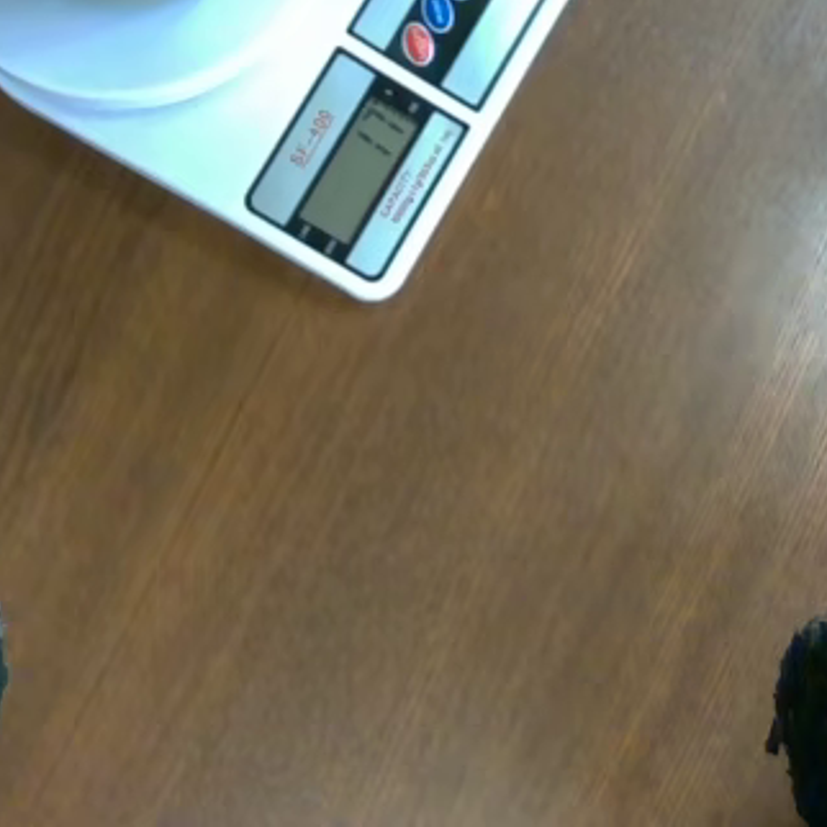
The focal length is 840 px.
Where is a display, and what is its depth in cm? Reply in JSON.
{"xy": [355, 181], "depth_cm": 29.8}
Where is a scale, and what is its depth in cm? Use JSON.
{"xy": [291, 78], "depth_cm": 29.7}
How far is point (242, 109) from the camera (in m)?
0.295
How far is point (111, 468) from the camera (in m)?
0.306
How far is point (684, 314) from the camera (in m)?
0.312
